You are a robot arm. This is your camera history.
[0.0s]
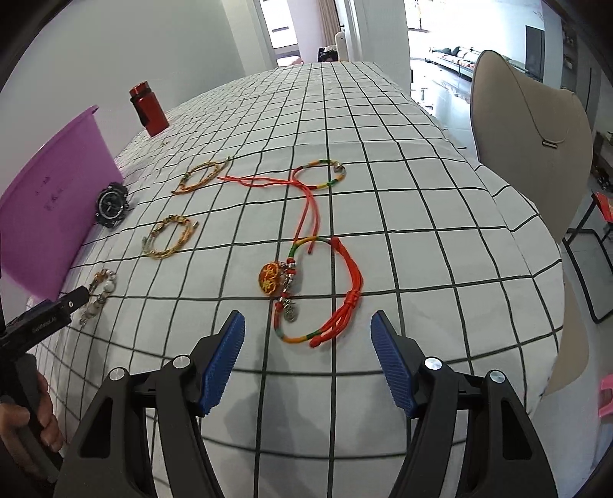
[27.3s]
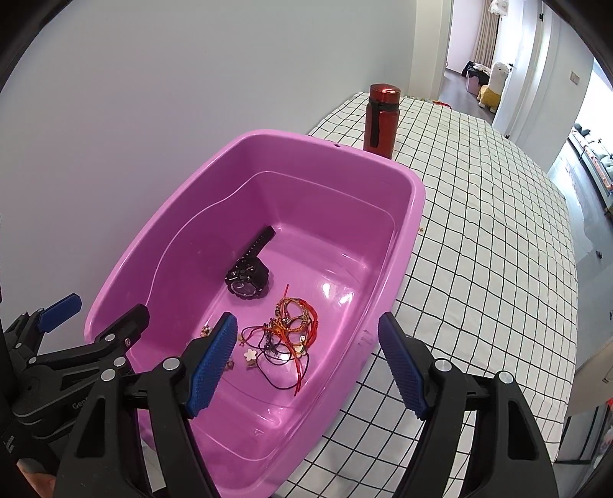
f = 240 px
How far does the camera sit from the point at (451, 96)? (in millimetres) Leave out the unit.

2310

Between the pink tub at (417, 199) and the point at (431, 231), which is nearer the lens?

pink tub at (417, 199)

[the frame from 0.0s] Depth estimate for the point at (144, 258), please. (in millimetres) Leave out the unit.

198

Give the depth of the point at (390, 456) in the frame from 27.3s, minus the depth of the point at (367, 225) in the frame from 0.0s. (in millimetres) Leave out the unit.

67

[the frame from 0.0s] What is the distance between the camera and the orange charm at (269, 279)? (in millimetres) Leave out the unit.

143

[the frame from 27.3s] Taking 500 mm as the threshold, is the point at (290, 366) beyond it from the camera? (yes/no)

No.

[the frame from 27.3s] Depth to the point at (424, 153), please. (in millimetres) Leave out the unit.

518

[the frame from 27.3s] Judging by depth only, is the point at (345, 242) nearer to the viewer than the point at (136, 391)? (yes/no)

No.

